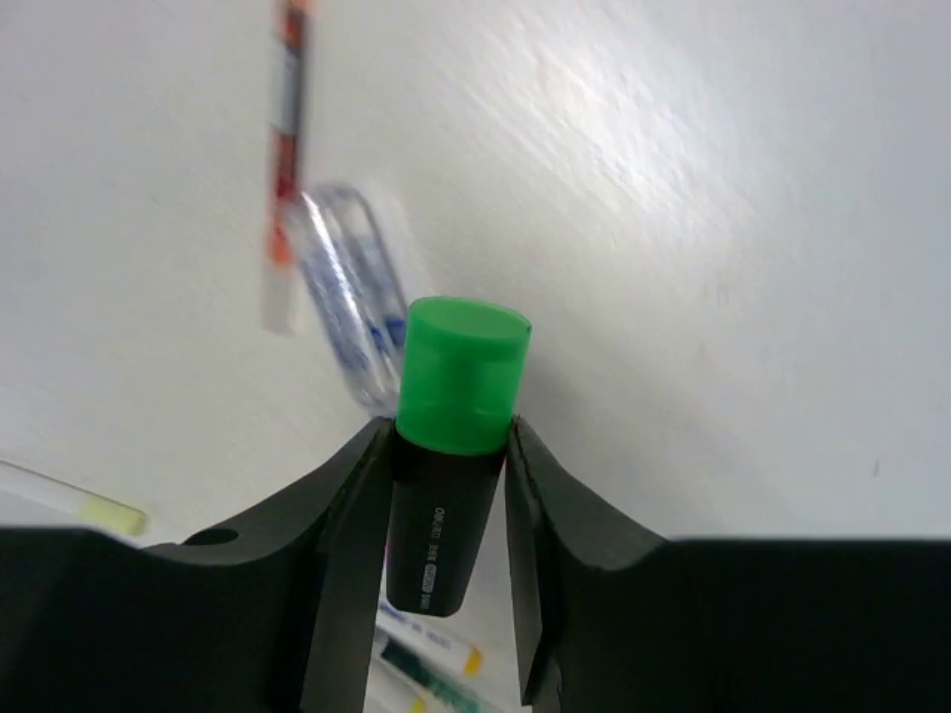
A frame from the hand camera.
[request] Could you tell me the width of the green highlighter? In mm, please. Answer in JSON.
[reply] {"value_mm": 25}
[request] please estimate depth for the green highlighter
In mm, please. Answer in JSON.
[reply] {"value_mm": 117}
